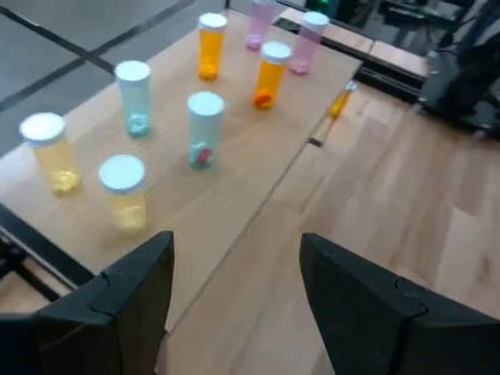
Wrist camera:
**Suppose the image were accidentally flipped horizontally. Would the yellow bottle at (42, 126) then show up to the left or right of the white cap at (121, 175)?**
right

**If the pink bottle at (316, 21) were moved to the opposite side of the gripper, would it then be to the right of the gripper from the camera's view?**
no

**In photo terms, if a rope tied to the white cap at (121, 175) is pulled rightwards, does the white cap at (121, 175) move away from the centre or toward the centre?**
toward the centre

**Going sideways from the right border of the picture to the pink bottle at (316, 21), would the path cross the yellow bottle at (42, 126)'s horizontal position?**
no

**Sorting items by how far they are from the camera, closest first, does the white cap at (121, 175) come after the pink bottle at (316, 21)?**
no

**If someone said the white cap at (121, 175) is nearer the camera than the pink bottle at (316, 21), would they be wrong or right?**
right

